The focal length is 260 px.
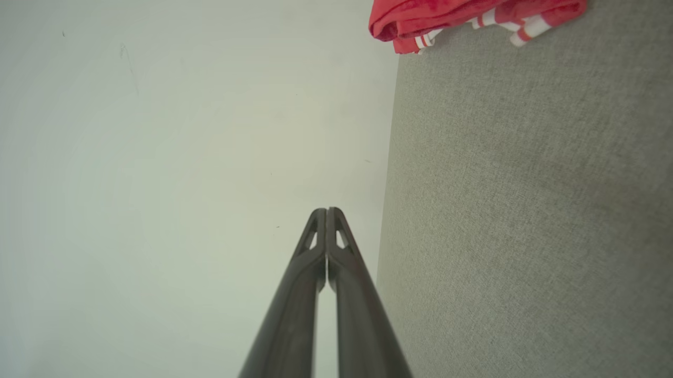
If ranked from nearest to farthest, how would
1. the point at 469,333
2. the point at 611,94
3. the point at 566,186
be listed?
the point at 611,94, the point at 566,186, the point at 469,333

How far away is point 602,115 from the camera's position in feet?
0.381

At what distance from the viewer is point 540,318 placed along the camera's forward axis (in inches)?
6.05

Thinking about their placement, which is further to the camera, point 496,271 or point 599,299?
point 496,271

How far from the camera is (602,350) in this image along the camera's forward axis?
119 millimetres

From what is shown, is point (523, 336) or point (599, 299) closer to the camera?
point (599, 299)

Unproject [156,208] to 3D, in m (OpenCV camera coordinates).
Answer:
(-0.359, 0.001, 0.505)

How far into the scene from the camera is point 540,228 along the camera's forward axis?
152mm

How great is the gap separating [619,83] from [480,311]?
0.174 metres

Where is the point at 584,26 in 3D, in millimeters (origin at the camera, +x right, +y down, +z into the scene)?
(125, -92, 121)

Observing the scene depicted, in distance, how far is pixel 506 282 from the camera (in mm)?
180

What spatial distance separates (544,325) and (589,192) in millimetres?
84

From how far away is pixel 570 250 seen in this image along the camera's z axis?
13.5 centimetres

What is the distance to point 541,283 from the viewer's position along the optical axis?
152 mm

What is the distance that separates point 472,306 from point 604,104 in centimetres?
16.8

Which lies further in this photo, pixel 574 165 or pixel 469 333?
pixel 469 333

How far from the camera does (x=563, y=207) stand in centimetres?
13.7

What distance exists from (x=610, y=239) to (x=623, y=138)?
47 millimetres

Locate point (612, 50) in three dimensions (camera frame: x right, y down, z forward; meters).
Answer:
(0.128, -0.073, 0.110)

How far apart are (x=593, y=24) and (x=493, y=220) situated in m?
0.124

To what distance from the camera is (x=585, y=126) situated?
12.4 cm

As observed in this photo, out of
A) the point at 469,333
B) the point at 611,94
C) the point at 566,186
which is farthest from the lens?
the point at 469,333

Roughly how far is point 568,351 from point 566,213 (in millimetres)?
77
